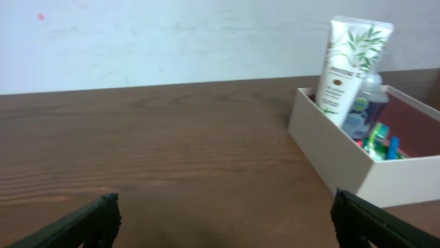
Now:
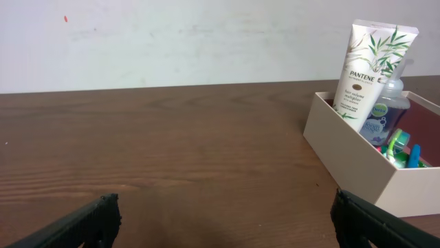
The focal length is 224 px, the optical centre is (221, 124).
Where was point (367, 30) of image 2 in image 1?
[345, 26]
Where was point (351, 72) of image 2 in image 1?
[331, 68]
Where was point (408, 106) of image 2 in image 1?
[386, 100]
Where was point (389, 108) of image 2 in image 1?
[369, 102]
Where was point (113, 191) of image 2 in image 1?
[95, 194]
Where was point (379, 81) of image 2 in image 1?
[358, 76]
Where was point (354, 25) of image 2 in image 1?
[333, 21]
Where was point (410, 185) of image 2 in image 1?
[389, 176]
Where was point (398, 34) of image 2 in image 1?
[374, 30]
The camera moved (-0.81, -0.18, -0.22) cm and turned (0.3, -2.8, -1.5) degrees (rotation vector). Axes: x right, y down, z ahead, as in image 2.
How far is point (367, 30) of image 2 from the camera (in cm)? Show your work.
Match in image 1: (345, 26)
Lens distortion: small
With the camera's turn undone = (345, 26) rotated by (-0.3, 2.8, 1.5) degrees = (362, 28)
Disparity in x = 362 - 367 = -5 px, too small to triangulate
Depth by eye ≈ 29.6 cm
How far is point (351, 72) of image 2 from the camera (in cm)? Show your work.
Match in image 1: (331, 68)
Lens distortion: small
With the camera's turn undone = (331, 68) rotated by (-0.3, 2.8, 1.5) degrees = (346, 71)
Disparity in x = 346 - 351 = -5 px, too small to triangulate
Depth by eye ≈ 32.3 cm
